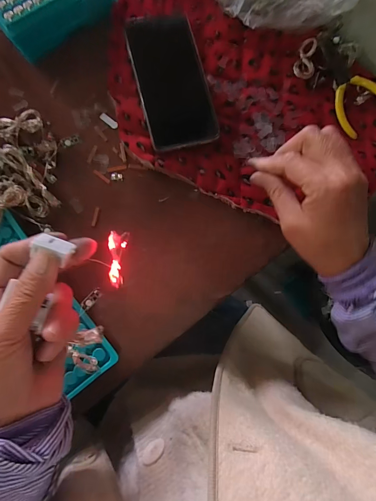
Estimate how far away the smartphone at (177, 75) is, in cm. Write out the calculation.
Edges: (155, 16), (189, 147)
Actual span across the line of sight ~ 15.5 cm
Span in pixels = sqrt((189 - 155)**2 + (147 - 16)**2) = 135 px
Focal length ~ 310 px
Distance from the camera = focal length * actual span / span in pixels = 310 * 15.5 / 135 = 35.6 cm
